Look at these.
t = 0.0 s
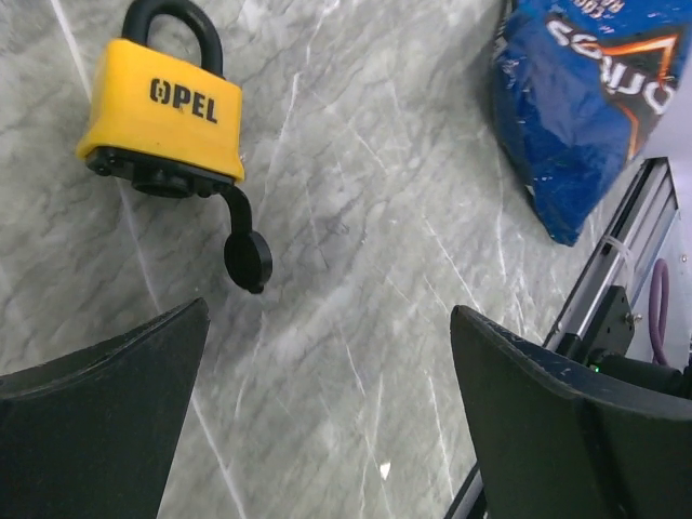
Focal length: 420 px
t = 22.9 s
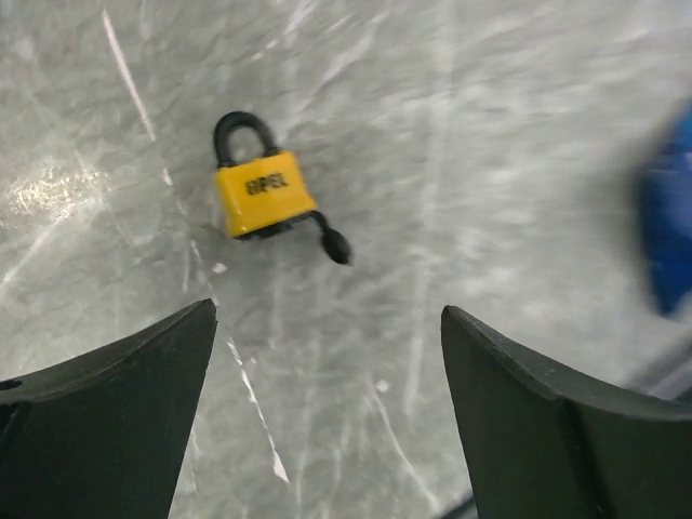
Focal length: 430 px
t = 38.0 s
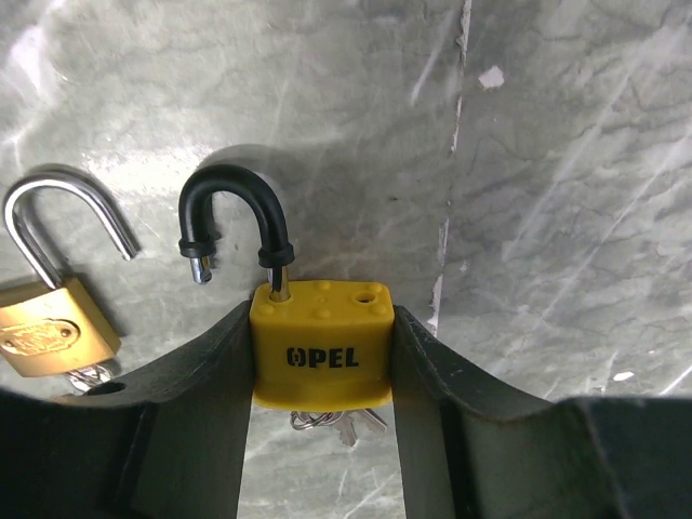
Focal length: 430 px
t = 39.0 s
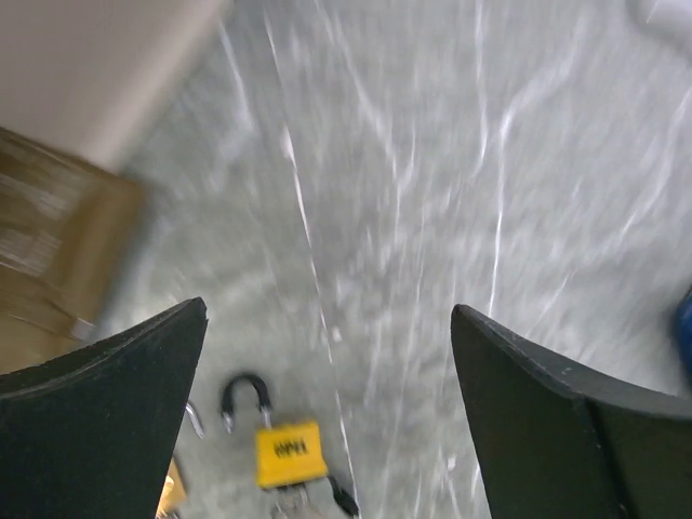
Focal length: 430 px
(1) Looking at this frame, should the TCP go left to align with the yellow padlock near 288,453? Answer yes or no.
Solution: Yes
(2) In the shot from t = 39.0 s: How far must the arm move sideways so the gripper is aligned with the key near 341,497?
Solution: About 0.4 cm to the right.
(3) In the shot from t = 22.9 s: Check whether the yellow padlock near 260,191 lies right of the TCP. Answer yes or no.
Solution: No
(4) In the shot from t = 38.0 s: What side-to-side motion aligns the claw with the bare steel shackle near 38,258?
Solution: 9.3 cm to the left to line up with the bare steel shackle near 38,258.
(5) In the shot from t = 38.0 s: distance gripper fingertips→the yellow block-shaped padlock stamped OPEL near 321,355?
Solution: Approximately 2.6 cm.
